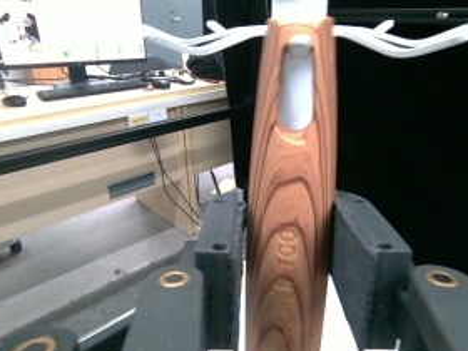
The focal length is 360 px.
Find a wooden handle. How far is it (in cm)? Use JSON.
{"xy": [293, 162], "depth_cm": 9.4}
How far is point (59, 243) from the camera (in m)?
1.905
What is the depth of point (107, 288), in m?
1.605
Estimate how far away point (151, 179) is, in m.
1.664
